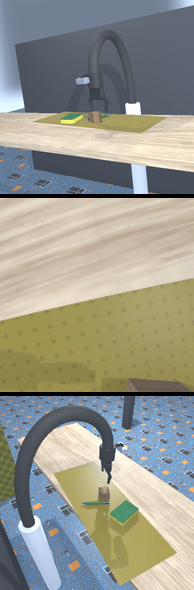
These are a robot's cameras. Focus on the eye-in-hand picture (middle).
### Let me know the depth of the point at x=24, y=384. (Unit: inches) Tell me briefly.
Looks like 8 inches.

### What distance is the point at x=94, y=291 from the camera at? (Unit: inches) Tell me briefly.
8 inches from the camera.

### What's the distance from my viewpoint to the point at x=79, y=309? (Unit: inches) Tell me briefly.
Somewhere near 8 inches.

